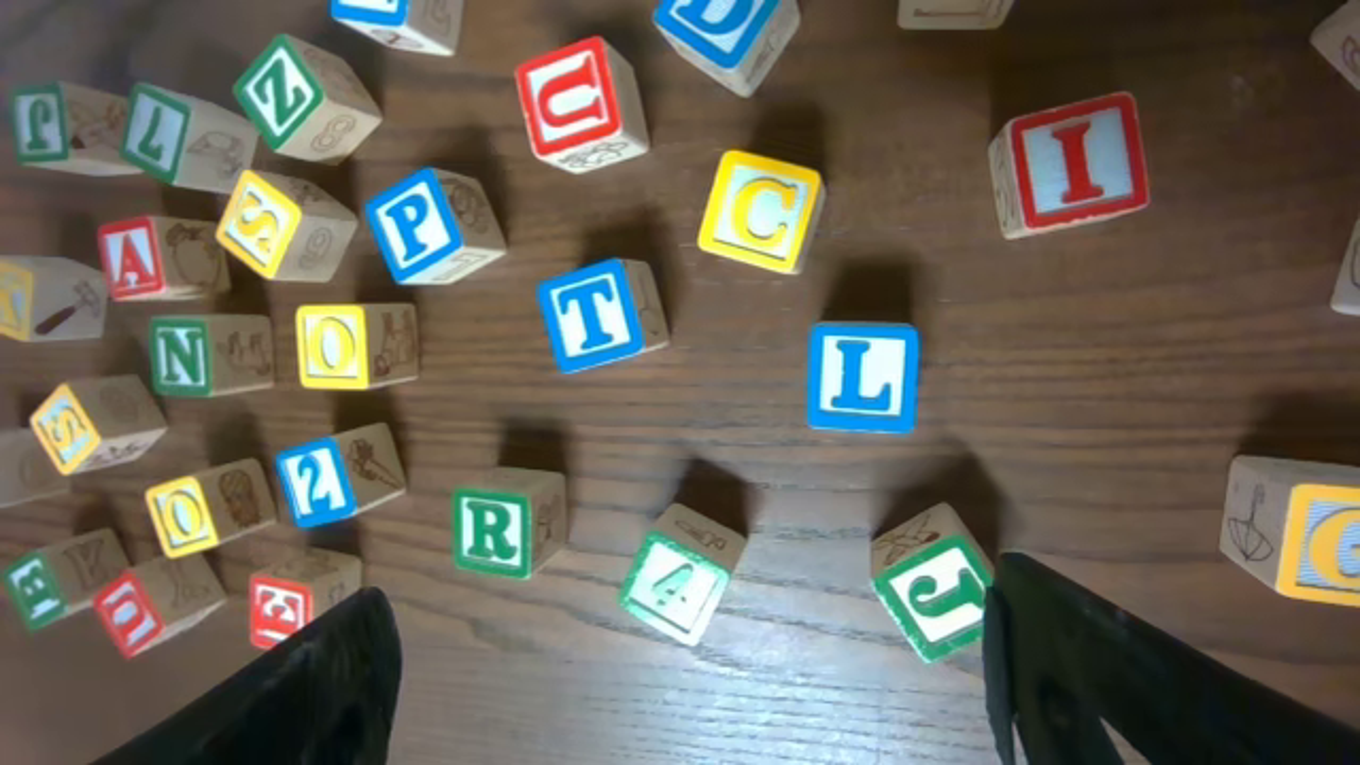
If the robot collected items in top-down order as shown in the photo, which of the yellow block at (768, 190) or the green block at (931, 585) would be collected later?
the green block
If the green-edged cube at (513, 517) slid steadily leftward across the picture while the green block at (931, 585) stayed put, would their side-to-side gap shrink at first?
no
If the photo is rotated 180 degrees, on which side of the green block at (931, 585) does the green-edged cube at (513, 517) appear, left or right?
right
